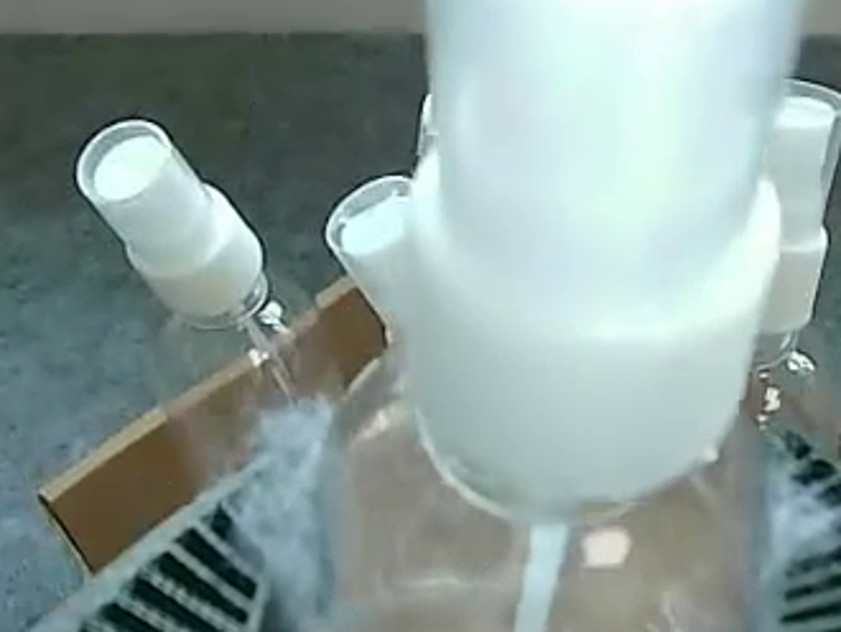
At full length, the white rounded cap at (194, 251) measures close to 4.5 centimetres.
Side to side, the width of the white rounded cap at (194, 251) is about 2.0 centimetres.
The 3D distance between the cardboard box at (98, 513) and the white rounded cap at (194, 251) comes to 10.8 centimetres.
